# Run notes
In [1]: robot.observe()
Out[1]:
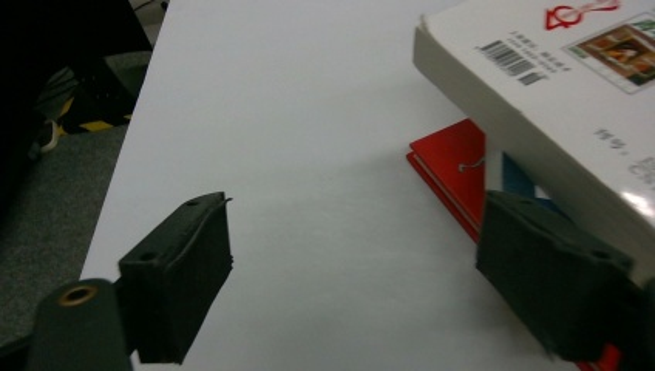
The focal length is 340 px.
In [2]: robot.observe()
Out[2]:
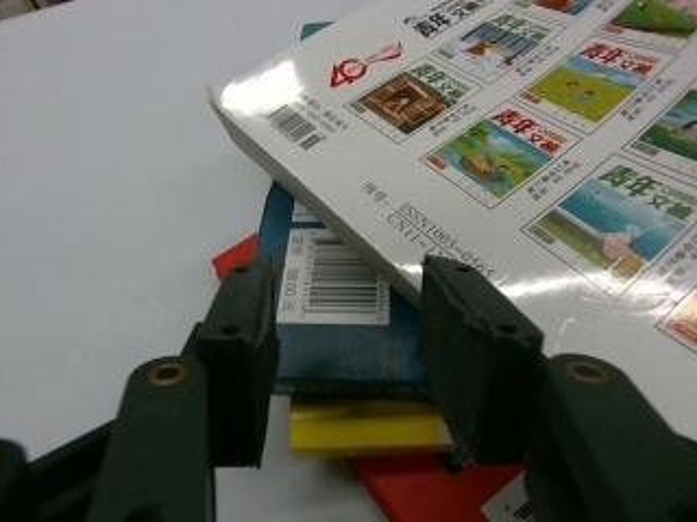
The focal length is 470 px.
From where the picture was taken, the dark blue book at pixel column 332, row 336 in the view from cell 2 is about 0.12 meters away.
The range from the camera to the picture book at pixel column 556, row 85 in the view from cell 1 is 0.11 meters.
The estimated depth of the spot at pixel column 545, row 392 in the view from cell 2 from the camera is 0.07 meters.
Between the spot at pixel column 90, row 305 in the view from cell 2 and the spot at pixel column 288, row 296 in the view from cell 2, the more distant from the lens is the spot at pixel column 90, row 305 in the view from cell 2.
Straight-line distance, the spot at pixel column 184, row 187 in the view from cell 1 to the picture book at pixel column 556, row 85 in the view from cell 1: 0.17 meters.
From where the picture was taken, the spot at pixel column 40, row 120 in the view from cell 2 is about 0.28 meters away.
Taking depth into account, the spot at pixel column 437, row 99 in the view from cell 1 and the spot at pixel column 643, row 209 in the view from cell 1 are 0.12 meters apart.
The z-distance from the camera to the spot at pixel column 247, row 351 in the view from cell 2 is 0.07 meters.
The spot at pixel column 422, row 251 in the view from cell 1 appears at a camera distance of 0.14 meters.
